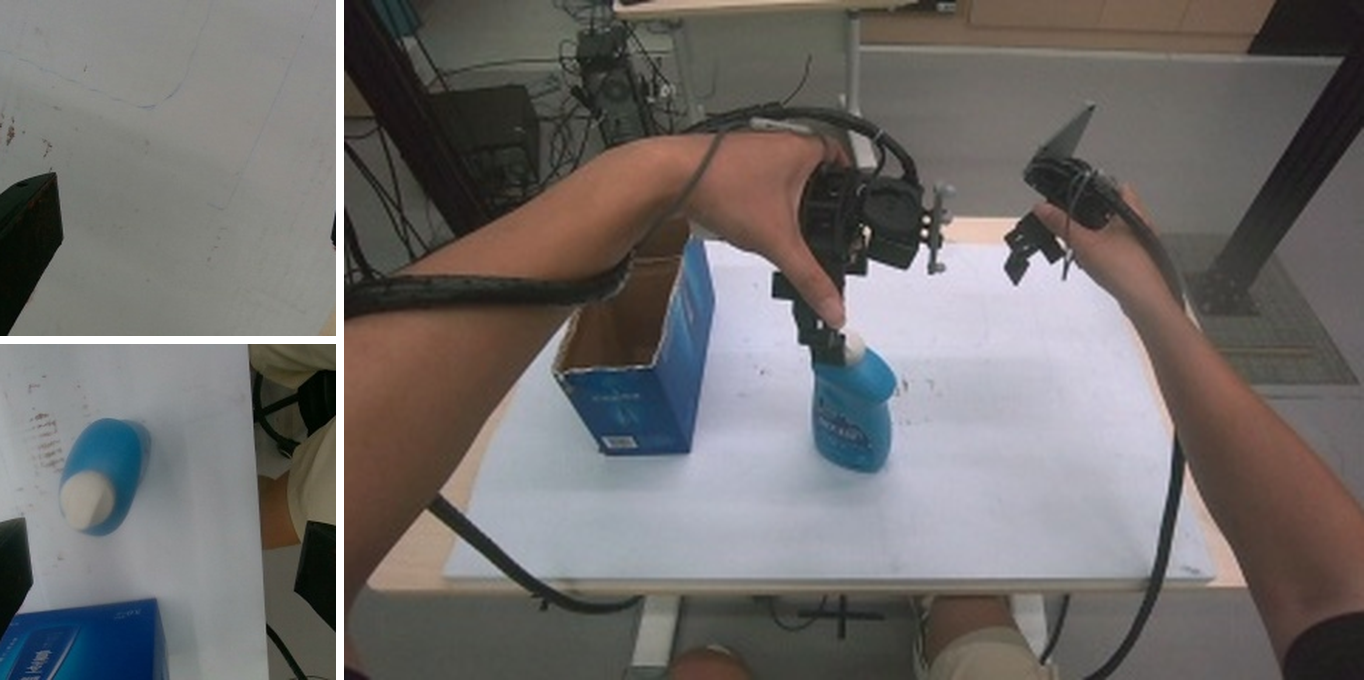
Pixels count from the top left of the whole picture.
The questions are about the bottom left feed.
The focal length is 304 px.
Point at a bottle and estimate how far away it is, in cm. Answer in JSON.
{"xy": [104, 484], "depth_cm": 18.6}
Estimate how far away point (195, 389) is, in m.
0.340
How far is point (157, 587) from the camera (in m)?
0.405
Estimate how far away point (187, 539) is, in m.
0.385
